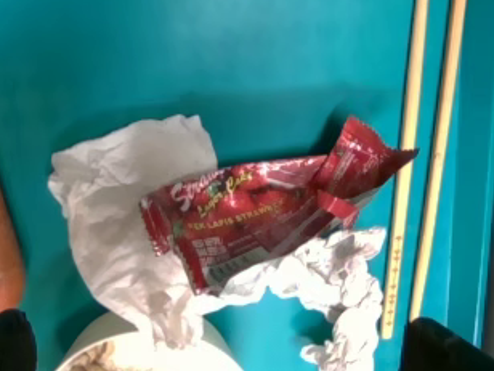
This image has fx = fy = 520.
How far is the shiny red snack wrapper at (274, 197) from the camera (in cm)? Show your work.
Actual span ≈ 12.7 cm
Edge pixels: (159, 254), (384, 144)
Span in pixels = sqrt((384 - 159)^2 + (254 - 144)^2) = 250 px
Distance = focal length * actual span / span in pixels = 520 * 12.7 / 250 = 26.4 cm
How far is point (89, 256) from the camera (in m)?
0.252
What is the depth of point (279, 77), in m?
0.274
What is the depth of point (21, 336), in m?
0.090
